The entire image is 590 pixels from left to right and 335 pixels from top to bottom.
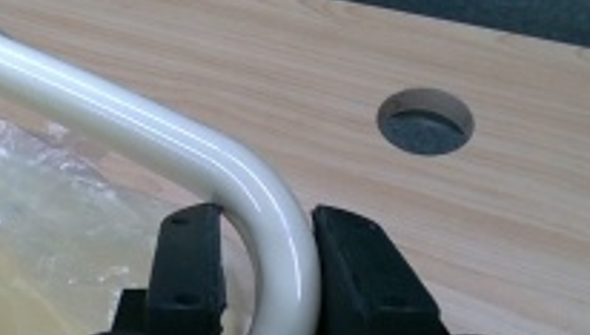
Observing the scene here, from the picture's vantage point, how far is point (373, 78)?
37.2 cm

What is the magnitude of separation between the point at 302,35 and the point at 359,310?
33.7 centimetres

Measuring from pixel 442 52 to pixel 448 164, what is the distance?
86 millimetres

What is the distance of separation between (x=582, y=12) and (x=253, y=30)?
123.8cm

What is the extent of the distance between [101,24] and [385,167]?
21.6 cm

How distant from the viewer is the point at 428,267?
0.29 m

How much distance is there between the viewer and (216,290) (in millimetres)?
75

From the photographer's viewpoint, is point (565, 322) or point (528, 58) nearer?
point (565, 322)

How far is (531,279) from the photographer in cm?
28.7

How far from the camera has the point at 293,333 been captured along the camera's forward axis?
86 mm

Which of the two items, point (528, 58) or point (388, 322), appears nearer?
point (388, 322)

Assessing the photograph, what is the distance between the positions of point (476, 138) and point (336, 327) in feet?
0.90

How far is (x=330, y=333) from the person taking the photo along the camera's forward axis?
0.276 ft

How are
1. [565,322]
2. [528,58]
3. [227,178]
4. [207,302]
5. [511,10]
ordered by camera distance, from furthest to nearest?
[511,10] > [528,58] > [565,322] > [227,178] > [207,302]

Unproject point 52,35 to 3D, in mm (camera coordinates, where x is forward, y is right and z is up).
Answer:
(404, -161, 88)

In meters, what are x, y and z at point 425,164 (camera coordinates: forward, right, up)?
(0.330, 0.065, 0.001)

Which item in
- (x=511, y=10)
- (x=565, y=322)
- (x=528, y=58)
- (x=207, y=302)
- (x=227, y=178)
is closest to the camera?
(x=207, y=302)

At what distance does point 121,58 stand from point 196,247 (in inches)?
12.96

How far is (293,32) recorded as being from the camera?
400 millimetres

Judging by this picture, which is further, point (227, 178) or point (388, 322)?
point (227, 178)

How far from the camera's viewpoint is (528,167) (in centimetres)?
32.8

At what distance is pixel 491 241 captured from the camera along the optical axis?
0.30 metres

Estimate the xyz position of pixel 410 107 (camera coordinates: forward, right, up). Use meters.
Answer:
(0.363, 0.063, 0.033)
